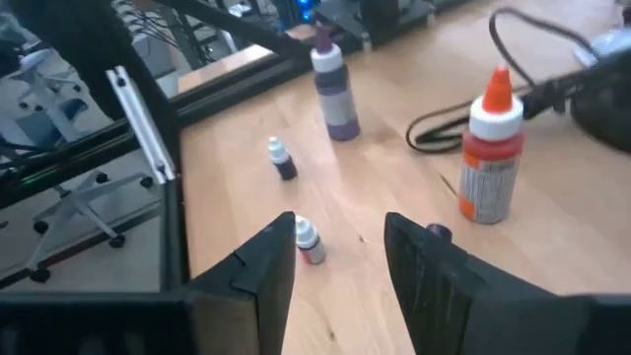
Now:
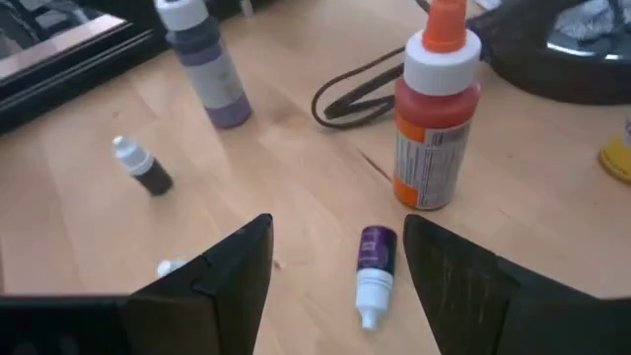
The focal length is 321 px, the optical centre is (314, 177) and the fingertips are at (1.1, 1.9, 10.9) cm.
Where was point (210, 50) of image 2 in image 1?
[339, 86]
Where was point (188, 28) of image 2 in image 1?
[329, 71]
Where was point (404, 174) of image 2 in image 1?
[465, 191]
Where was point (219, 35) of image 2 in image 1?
[347, 76]
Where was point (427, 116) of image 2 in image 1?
[482, 152]
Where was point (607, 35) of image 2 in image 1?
out of view
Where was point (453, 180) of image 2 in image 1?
[505, 202]
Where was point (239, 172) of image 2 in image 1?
[344, 174]
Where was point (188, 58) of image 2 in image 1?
[323, 90]
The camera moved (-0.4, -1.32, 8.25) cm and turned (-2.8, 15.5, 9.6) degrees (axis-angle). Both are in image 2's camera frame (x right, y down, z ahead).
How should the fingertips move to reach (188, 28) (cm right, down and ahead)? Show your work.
In image 1: (329, 71)
Lens distortion: small
With the camera's turn undone = (329, 71) rotated by (2.8, -15.5, -9.6) degrees = (220, 56)
Parallax in x = 220 − 188 = 32 px
Pixels from centre = 220 − 314 = -94 px
Depth = (focal length × move right − pixels from centre × move ahead) ÷ parallax = (321 × (-0.4) − (-94) × 8.25) ÷ 32 = (-128.4 − (-775.5)) ÷ 32 = 647.1 ÷ 32 = 20.2 cm
Right of the camera = (x − centre x) × depth ÷ focal length = (188 − 314) × 20.2 ÷ 321 = -7.9 cm
Down from the camera = (y − centre y) × depth ÷ focal length = (28 − 177) × 20.2 ÷ 321 = -9.4 cm
Offset = (right, down, depth) − fingertips = (-7.9, -9.4, 20.2) − (1.1, 1.9, 10.9) = (-9.0, -11.3, 9.3) cm
Between the fingers? no
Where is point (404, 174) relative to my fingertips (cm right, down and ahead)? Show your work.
In image 1: (465, 191)
Lens distortion: small
With the camera's turn undone = (465, 191) rotated by (2.8, -15.5, -9.6) degrees = (368, 158)
Parallax in x = 368 − 404 = -36 px
Pixels from centre = 368 − 314 = 54 px
Depth = (focal length × move right − pixels from centre × move ahead) ÷ parallax = (321 × (-0.4) − 54 × 8.25) ÷ (-36) = (-128.4 − 445.5) ÷ (-36) = -573.9 ÷ (-36) = 15.9 cm
Right of the camera = (x − centre x) × depth ÷ focal length = (404 − 314) × 15.9 ÷ 321 = 4.5 cm
Down from the camera = (y − centre y) × depth ÷ focal length = (174 − 177) × 15.9 ÷ 321 = -0.1 cm
Offset = (right, down, depth) − fingertips = (4.5, -0.1, 15.9) − (1.1, 1.9, 10.9) = (3.4, -2.0, 5.0) cm
Between the fingers? no
